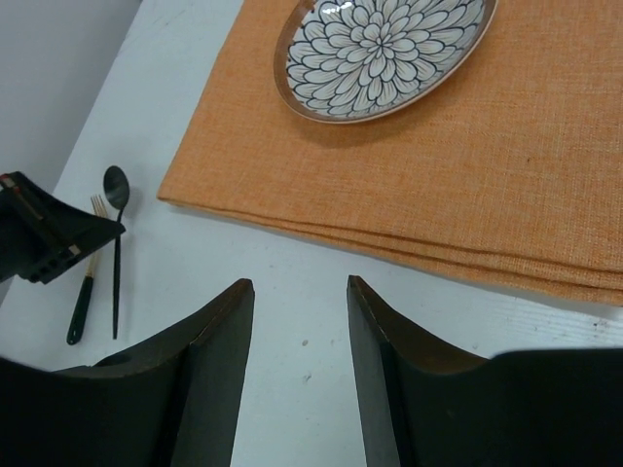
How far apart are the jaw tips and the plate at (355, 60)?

292 mm

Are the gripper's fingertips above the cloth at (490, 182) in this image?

Nope

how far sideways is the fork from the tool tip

Left: 275 mm

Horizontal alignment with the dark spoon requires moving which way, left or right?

Left

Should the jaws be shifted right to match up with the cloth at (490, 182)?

Yep

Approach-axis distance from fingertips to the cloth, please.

120 mm

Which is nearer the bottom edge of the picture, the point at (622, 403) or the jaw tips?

The point at (622, 403)

